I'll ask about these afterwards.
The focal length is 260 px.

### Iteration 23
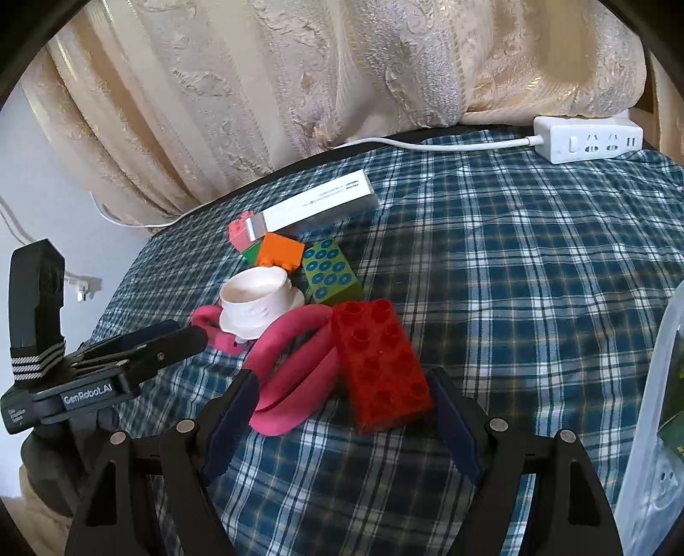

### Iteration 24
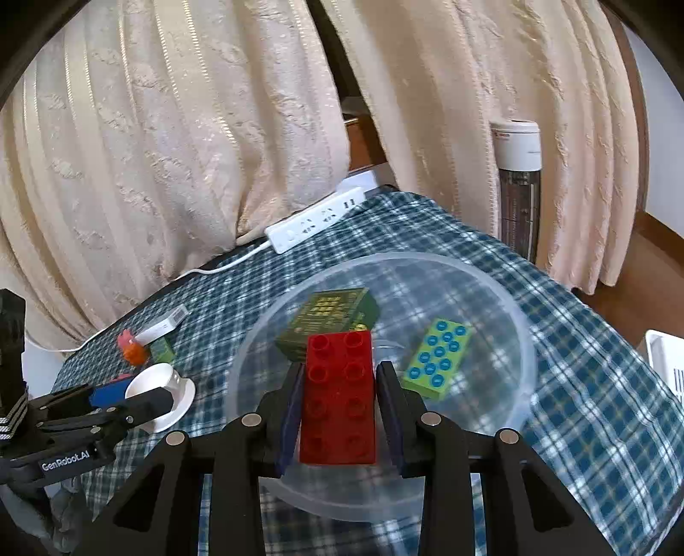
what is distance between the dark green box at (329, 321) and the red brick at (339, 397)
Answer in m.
Approx. 0.092 meters.

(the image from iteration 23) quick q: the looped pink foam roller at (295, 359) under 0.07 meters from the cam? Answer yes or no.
No.

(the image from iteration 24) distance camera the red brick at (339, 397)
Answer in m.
Approx. 0.107 meters.

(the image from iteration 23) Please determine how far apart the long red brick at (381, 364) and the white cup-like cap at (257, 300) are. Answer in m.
Approx. 0.087 meters.

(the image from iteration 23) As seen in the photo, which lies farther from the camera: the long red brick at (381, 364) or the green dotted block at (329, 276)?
The green dotted block.

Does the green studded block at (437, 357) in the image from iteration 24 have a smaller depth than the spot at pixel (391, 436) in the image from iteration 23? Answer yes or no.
No.

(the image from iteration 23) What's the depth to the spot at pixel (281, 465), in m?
Approx. 0.122 meters.

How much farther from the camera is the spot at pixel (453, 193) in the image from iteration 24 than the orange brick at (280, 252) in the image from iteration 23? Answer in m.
0.265 meters.

